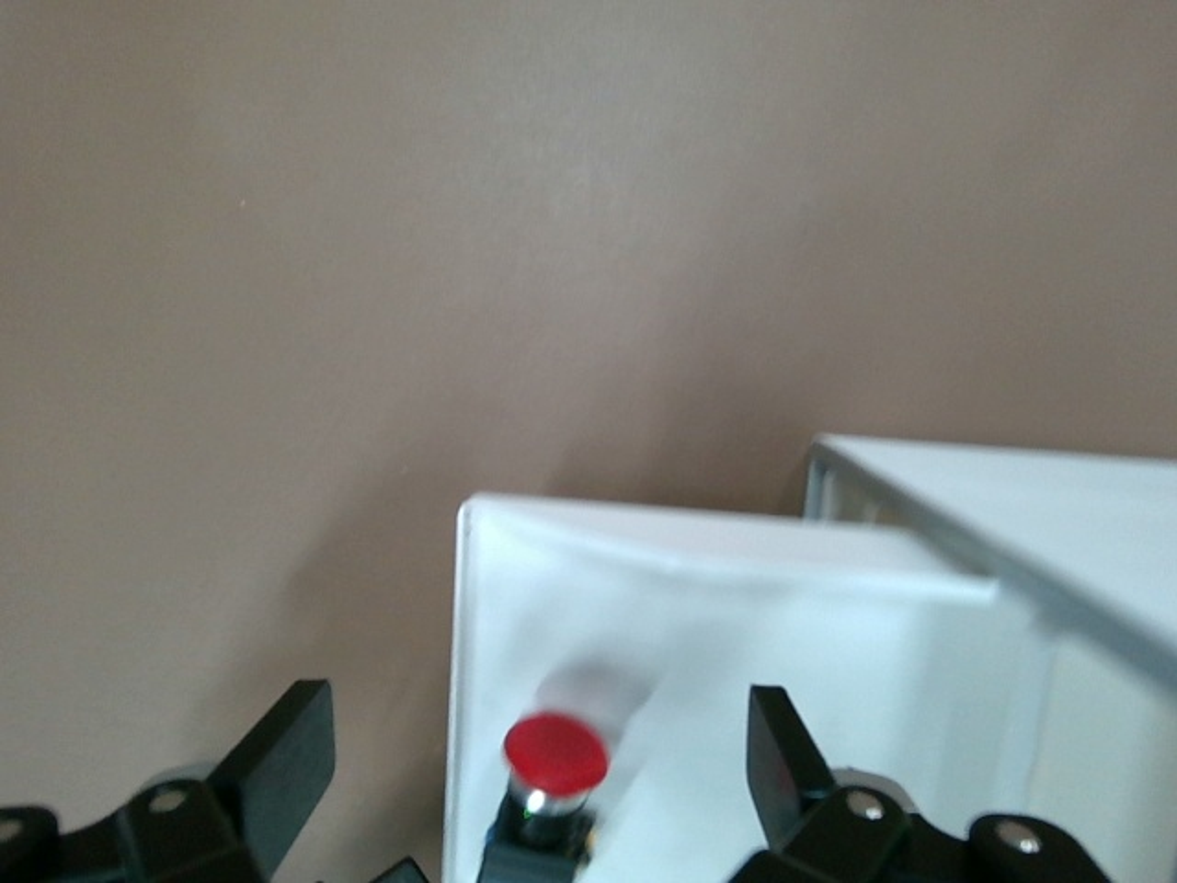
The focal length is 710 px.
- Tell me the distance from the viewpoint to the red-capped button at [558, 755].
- 10.1 inches
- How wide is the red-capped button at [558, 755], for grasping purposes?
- 1.5 inches
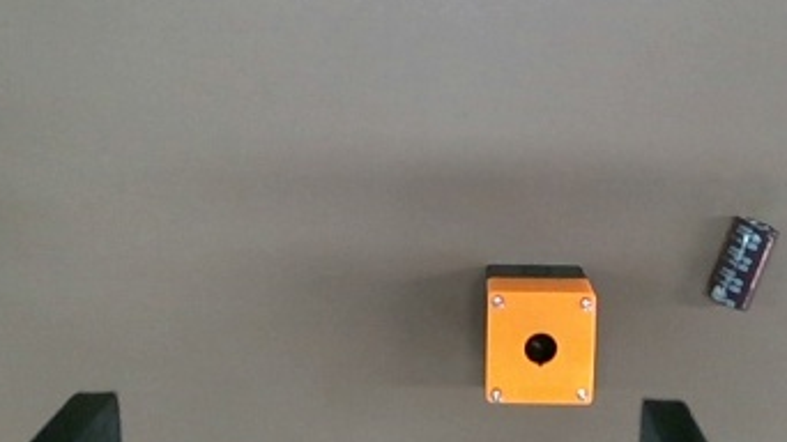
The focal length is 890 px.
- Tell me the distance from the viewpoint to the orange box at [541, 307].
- 23.5 inches
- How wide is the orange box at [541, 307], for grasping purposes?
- 2.8 inches
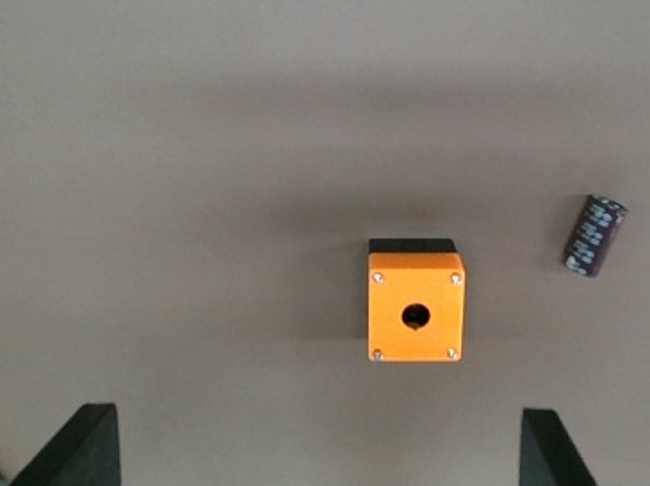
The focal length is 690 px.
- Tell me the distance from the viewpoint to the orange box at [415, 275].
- 20.5 inches
